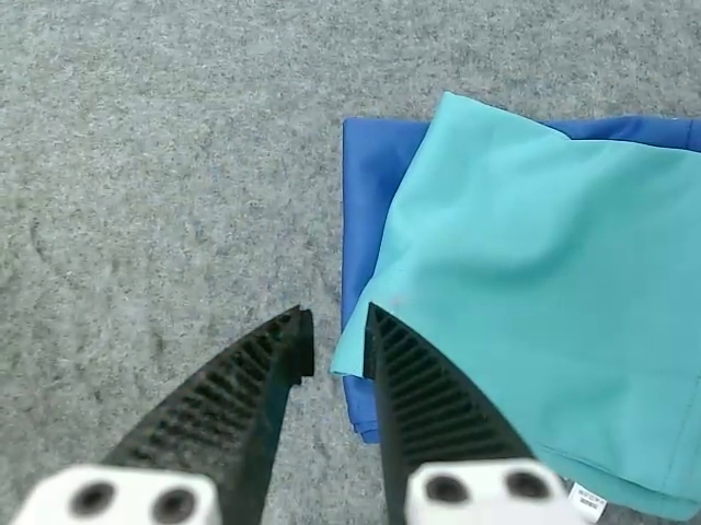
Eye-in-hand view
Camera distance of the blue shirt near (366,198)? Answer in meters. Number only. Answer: 0.240
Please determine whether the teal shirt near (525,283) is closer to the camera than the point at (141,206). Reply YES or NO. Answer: YES
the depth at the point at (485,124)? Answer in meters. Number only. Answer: 0.236
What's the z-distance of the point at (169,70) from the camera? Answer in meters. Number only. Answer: 0.301
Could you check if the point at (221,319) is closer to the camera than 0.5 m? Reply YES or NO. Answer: YES
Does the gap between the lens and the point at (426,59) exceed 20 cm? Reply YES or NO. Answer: YES
